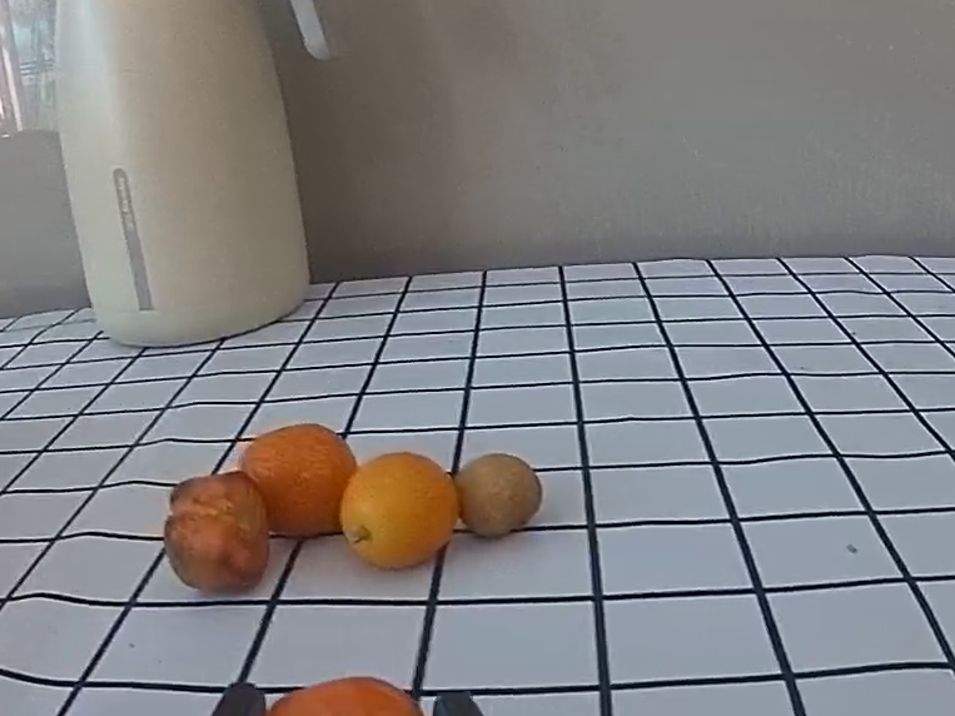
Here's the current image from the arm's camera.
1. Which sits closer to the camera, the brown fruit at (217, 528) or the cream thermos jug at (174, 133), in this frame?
the brown fruit
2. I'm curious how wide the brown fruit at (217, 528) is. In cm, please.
3.1 cm
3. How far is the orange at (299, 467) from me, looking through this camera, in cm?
29.5 cm
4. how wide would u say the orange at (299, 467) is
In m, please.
0.032 m
